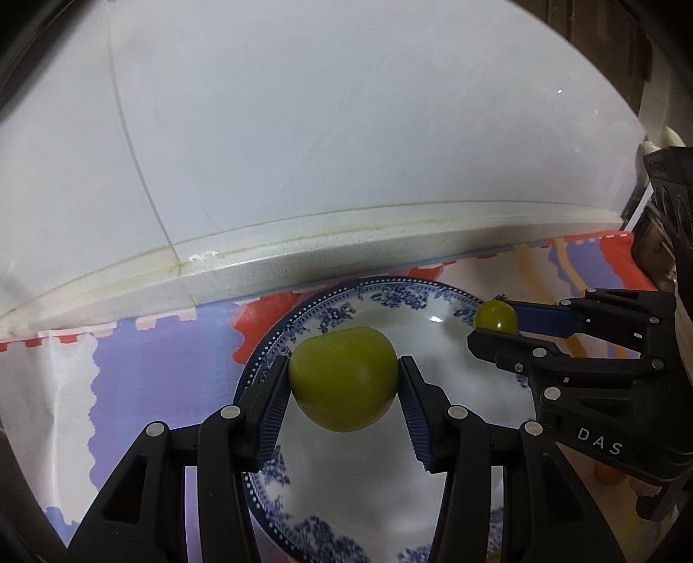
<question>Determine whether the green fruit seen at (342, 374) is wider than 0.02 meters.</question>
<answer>yes</answer>
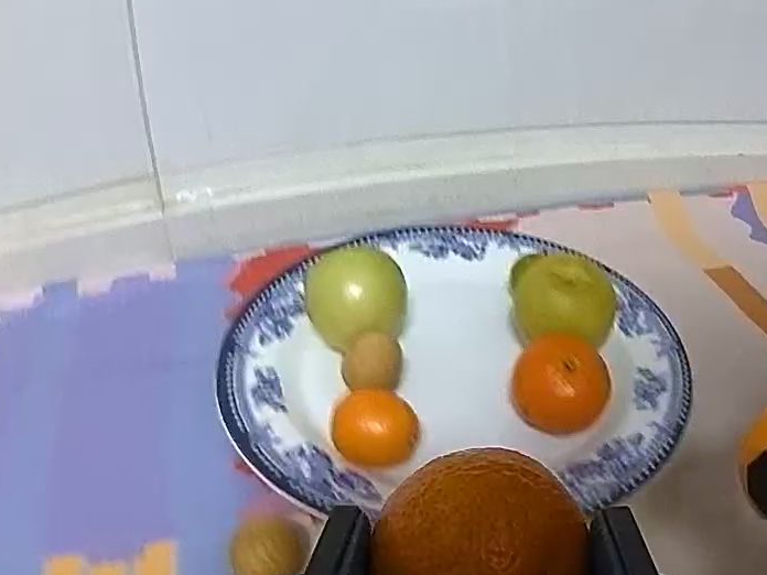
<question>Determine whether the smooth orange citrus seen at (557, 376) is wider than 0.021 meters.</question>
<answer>yes</answer>
